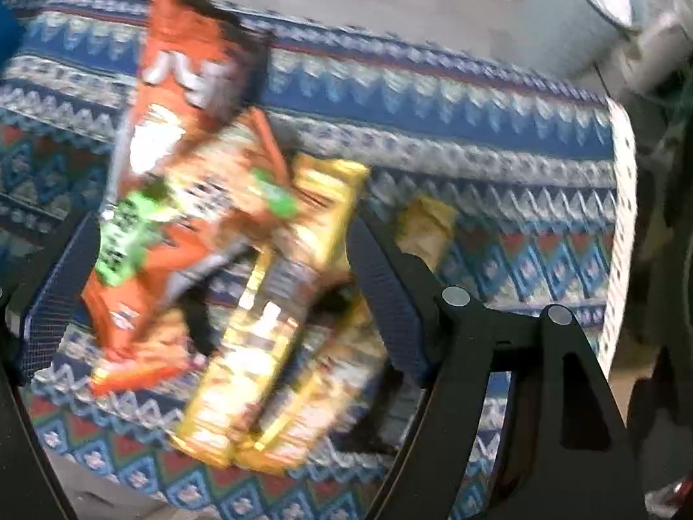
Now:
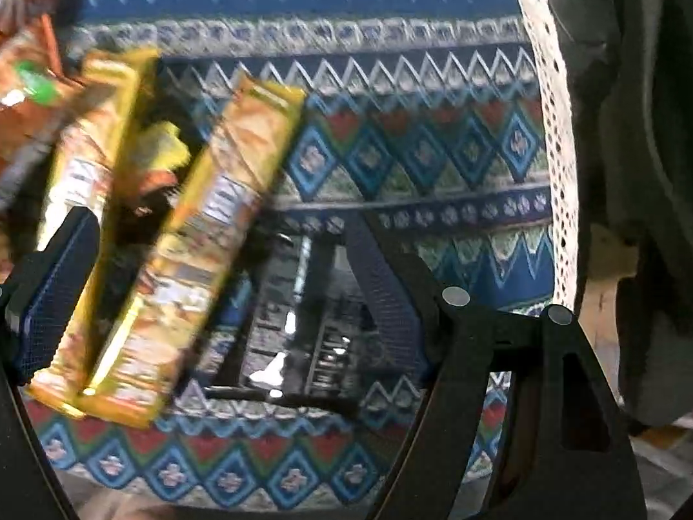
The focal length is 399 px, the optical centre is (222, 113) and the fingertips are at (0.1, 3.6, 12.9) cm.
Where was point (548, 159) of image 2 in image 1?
[609, 282]
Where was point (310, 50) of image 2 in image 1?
[461, 173]
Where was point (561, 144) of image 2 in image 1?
[620, 270]
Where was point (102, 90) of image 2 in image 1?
[322, 202]
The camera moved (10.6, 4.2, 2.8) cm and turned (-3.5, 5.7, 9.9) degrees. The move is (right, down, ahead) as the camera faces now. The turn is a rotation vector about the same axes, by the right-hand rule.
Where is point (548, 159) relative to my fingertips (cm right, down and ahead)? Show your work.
In image 1: (609, 282)
Lens distortion: too large to triangulate
Estimated depth: about 19.6 cm
Right of the camera: about 21.5 cm
Down from the camera: about 3.1 cm
From the fingertips = (right, down, depth) - fingertips = (21.5, 3.1, 19.6) - (0.1, 3.6, 12.9) = (21.4, -0.5, 6.7) cm
Between the fingers? no
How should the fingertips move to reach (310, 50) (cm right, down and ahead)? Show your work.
In image 1: (461, 173)
Lens distortion: too large to triangulate
Estimated depth: about 26.5 cm
Right of the camera = (x - centre x) * depth / focal length = (310 - 222) * 26.5 / 399 = 5.8 cm
Down from the camera = (y - centre y) * depth / focal length = (50 - 113) * 26.5 / 399 = -4.2 cm
From the fingertips = (right, down, depth) - fingertips = (5.8, -4.2, 26.5) - (0.1, 3.6, 12.9) = (5.7, -7.8, 13.6) cm
Between the fingers? no
